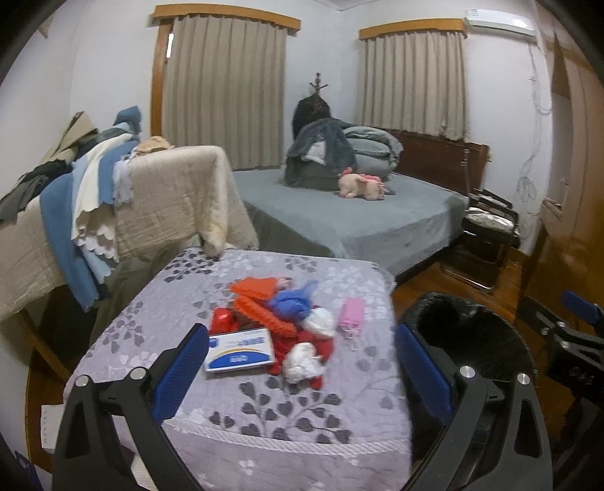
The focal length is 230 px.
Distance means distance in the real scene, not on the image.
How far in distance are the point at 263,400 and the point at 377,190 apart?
132.5cm

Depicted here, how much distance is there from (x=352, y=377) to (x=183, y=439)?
10.38 inches

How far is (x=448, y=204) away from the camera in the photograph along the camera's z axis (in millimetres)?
1500

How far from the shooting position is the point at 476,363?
0.386 meters

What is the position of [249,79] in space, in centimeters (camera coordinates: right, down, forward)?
(-59.5, -205.8, 203.7)

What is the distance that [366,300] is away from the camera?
0.469 meters

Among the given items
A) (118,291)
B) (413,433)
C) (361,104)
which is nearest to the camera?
(413,433)

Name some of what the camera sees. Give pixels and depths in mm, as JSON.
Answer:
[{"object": "bin", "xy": [468, 340], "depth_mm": 415}]

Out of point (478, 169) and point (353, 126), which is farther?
point (478, 169)

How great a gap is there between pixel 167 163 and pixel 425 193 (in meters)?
1.809

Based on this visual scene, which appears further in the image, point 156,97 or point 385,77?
point 385,77

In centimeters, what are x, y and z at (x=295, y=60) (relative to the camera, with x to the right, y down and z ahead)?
(-8.2, -259.0, 221.5)

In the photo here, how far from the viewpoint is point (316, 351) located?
33.7 centimetres

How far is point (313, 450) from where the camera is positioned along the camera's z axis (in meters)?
0.213

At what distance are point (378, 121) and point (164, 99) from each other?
2.524 meters

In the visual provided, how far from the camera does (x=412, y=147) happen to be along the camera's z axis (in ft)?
7.368

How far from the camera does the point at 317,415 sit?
260mm

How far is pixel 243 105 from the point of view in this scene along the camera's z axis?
7.137 feet
